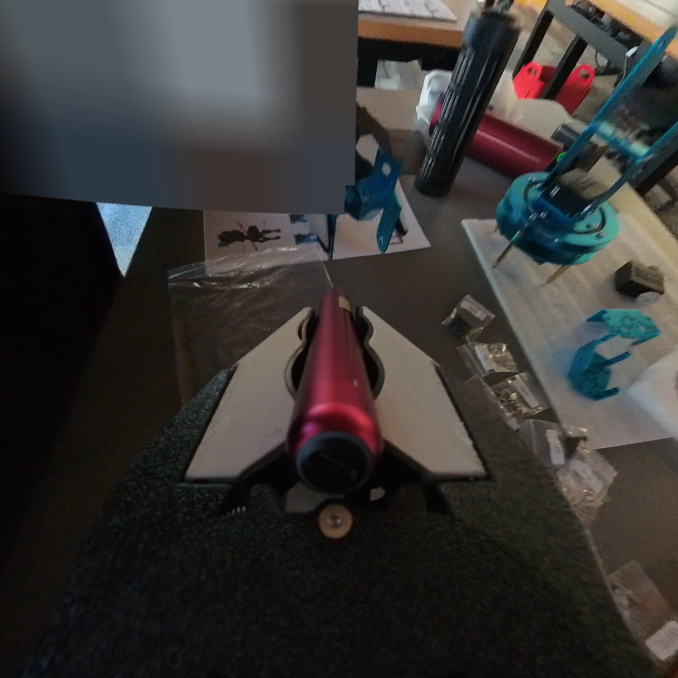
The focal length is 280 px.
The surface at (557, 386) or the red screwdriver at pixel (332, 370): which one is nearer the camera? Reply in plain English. The red screwdriver at pixel (332, 370), it seems.
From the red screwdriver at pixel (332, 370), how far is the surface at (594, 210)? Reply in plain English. My estimate is 40.7cm.
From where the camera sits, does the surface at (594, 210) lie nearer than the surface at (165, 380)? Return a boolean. False
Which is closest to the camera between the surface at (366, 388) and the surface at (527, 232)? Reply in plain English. The closer one is the surface at (366, 388).
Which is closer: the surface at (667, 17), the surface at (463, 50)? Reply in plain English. Closer: the surface at (463, 50)
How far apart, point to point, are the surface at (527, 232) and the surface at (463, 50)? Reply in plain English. The distance is about 21.2cm.
